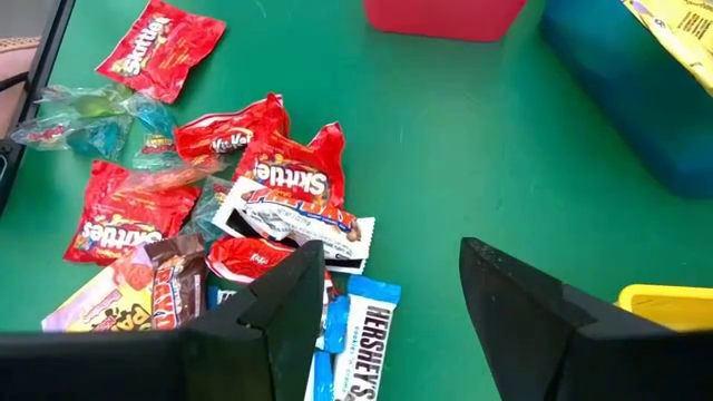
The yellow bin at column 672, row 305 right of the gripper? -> yes
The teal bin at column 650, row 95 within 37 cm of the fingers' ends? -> yes
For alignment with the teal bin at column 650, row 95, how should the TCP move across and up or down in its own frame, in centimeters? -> It's 16.3 cm right and 3.9 cm up.
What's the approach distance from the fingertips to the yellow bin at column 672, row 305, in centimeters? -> About 5.0 cm.
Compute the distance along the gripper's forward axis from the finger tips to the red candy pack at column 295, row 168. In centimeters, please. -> I'd say 13.7 cm.
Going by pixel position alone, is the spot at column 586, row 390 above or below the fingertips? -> In the picture, the spot at column 586, row 390 is below the fingertips.
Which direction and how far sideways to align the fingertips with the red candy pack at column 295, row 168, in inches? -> It comes to 2.0 in left.
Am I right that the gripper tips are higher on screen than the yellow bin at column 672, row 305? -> Yes.
